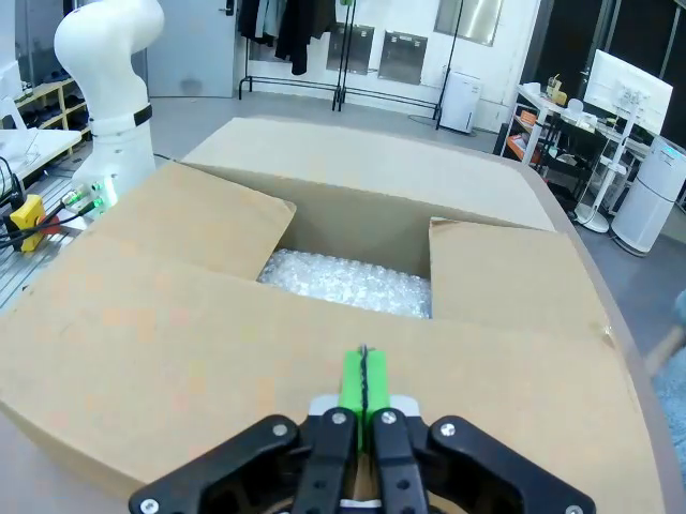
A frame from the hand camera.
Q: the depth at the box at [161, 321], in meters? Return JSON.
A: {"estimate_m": 0.162}
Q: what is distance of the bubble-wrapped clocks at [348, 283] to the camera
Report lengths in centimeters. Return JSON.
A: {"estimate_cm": 26.1}
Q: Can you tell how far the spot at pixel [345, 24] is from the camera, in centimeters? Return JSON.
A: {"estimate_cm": 329.5}
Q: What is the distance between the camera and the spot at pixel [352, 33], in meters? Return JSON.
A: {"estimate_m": 3.377}
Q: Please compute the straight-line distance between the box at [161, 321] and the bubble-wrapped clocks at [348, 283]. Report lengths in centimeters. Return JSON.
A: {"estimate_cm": 13.3}
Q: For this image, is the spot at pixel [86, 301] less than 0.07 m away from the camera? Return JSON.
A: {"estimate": false}
